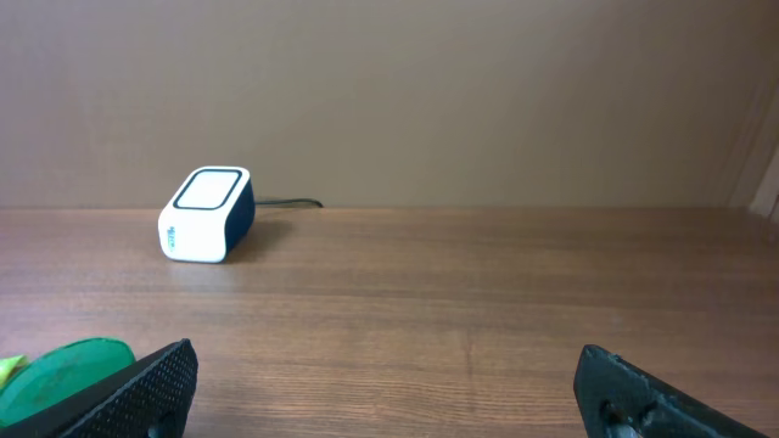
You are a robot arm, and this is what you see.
> Tell me how wide the small white barcode scanner near (207, 217) is. Answer in cm. Number only.
11.3
> distance from camera to the small white barcode scanner near (207, 217)? Answer in cm. Number only.
47.9
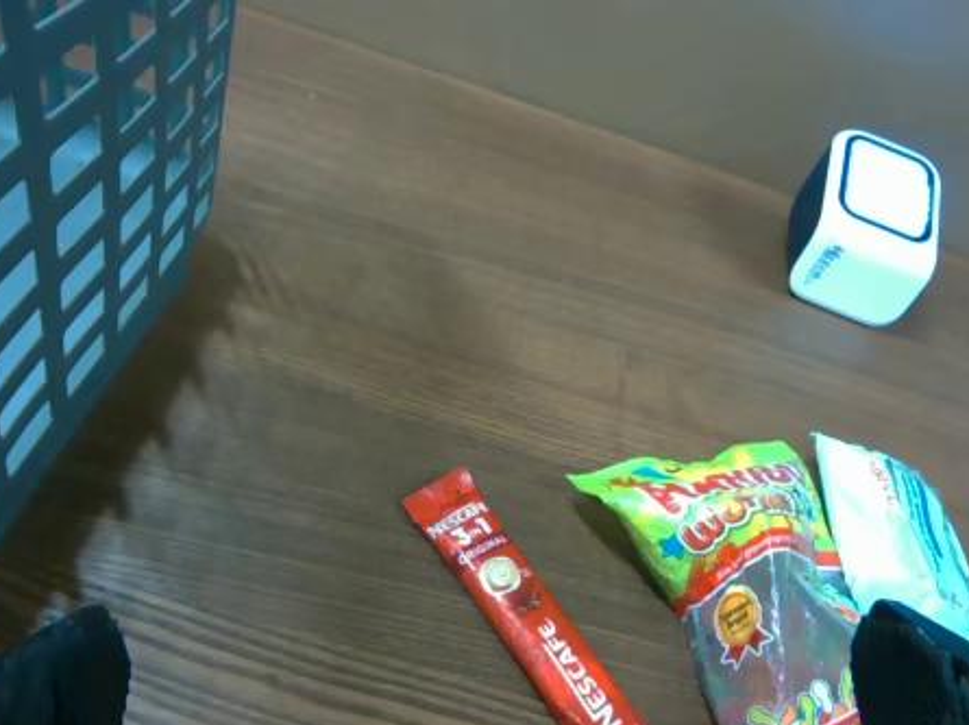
> distance from camera to the small white barcode scanner near (867, 207)? Answer in cm. Number only.
49.6
